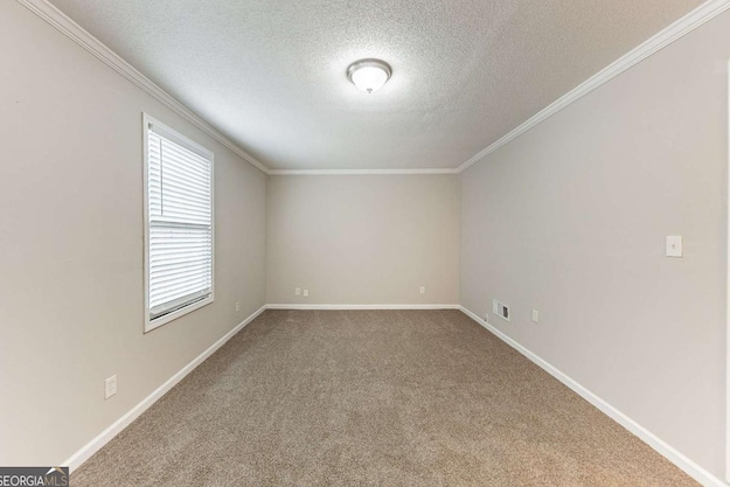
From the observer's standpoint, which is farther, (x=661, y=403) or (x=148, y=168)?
(x=148, y=168)

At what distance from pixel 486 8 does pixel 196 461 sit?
292 cm

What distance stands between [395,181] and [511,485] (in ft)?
13.9

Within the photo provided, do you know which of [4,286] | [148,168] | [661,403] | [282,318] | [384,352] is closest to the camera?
[4,286]

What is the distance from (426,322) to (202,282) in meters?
3.01

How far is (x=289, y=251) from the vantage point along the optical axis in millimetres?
4978

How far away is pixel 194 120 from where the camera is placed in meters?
2.76

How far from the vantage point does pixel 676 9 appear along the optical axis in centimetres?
145

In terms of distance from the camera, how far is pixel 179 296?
102 inches

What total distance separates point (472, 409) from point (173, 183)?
3092mm

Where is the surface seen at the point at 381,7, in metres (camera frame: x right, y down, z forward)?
(0.09, -1.21, 1.44)

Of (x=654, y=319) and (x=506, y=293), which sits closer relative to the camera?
(x=654, y=319)

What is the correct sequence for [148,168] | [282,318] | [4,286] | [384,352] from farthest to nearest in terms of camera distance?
[282,318] → [384,352] → [148,168] → [4,286]

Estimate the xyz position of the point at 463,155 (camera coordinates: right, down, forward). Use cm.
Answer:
(146, -130, 417)

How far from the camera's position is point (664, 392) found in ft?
5.46

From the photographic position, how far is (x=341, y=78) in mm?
2098

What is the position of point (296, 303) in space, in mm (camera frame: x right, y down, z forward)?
(-1207, 1048, 5008)

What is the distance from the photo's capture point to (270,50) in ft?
5.83

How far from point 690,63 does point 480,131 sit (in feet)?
5.74

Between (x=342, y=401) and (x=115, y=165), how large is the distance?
7.63ft

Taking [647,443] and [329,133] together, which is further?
[329,133]

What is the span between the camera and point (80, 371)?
1654 millimetres

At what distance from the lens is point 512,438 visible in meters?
1.80
